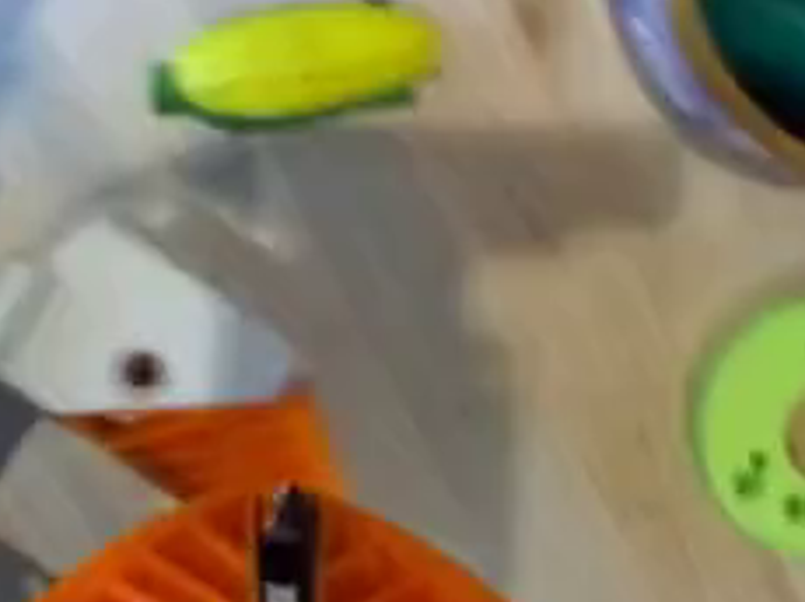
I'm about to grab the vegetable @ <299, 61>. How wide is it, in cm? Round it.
4 cm, roughly.
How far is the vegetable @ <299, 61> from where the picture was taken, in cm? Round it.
Roughly 39 cm.
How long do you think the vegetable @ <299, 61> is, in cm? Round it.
That's around 9 cm.
